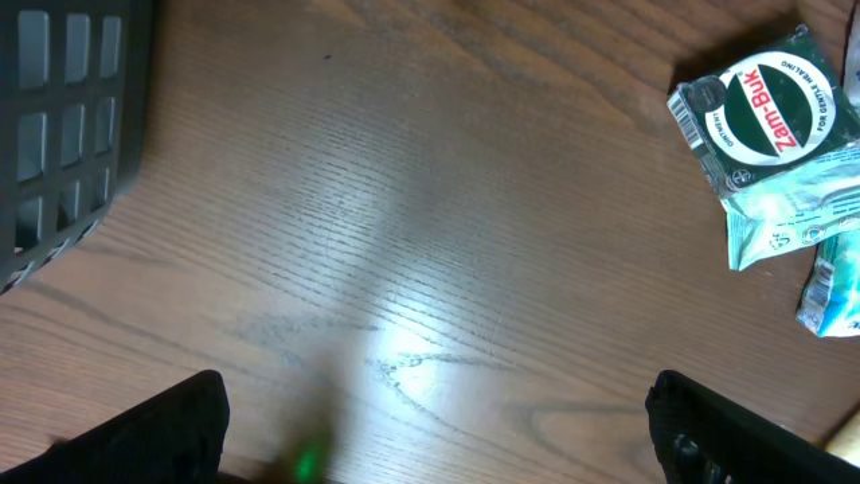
In this image, the teal packet at pixel (x=828, y=313) sits on the gripper's right.
Depth-wise, along the approach, the teal packet at pixel (x=828, y=313) lies in front of the fingers by 15 centimetres.
